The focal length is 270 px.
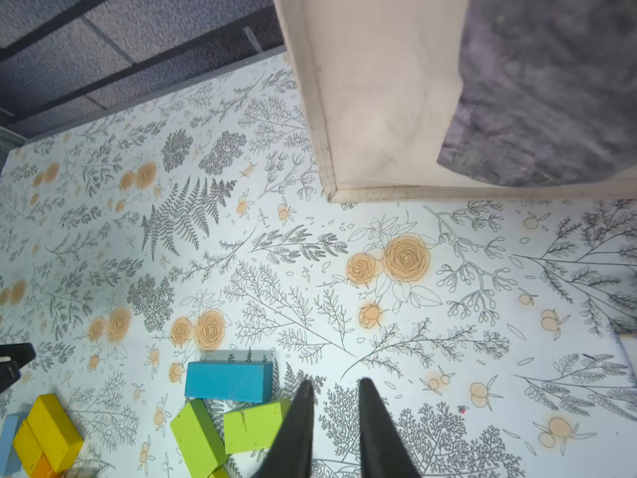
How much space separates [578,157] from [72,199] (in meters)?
0.626

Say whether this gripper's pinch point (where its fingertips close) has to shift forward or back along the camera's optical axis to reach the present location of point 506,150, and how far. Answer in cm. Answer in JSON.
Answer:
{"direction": "forward", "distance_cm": 3.5}

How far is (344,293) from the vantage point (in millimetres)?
242

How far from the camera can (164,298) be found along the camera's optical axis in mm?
328

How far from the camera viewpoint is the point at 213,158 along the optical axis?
1.174ft

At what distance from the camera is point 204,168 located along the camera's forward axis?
36.0 centimetres

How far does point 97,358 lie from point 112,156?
0.291 meters

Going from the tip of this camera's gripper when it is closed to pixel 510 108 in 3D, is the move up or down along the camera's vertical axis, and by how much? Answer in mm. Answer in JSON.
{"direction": "up", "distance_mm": 102}

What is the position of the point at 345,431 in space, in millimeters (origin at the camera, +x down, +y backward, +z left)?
(144, -213, -22)

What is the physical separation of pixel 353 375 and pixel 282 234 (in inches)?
5.66

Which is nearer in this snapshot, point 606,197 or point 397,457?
point 397,457

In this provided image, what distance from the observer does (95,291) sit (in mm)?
381

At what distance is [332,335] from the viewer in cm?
23.7

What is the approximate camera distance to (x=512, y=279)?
193 millimetres

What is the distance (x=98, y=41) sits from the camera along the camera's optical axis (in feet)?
1.322

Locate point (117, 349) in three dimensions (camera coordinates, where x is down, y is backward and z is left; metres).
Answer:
(0.125, -0.337, 0.243)

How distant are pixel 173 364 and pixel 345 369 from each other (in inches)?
7.67

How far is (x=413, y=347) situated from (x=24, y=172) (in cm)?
77.4

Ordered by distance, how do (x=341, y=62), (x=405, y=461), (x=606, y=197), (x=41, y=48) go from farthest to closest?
1. (x=41, y=48)
2. (x=606, y=197)
3. (x=341, y=62)
4. (x=405, y=461)

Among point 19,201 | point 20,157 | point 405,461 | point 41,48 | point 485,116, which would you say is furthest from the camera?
point 20,157

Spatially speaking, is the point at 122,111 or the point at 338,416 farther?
the point at 122,111

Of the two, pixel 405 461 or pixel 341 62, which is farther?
pixel 341 62

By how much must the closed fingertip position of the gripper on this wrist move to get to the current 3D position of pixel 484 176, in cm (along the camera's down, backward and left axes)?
(-8.4, -5.2, -8.8)

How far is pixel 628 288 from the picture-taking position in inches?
6.53

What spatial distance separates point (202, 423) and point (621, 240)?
36.2 cm

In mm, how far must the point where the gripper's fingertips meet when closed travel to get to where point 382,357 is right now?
136

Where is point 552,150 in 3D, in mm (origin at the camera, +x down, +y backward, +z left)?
(-35, -109, -100)
